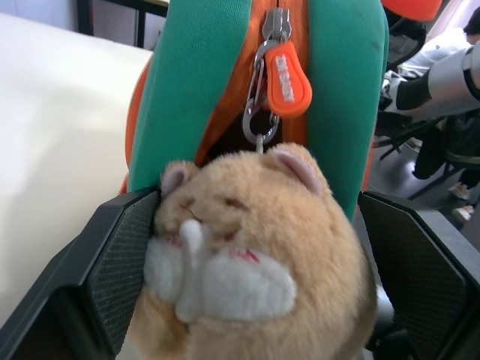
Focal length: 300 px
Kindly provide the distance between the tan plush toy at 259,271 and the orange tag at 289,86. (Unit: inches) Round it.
2 inches
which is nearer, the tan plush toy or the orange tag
the tan plush toy
